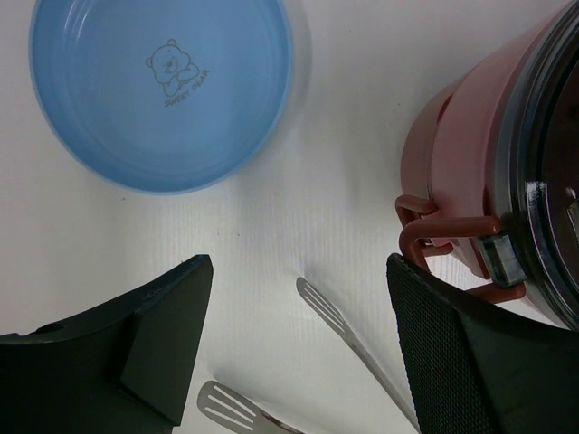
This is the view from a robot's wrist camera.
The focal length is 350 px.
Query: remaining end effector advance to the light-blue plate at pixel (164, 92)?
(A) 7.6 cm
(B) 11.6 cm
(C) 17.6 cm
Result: C
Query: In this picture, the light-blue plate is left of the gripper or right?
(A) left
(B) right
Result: A
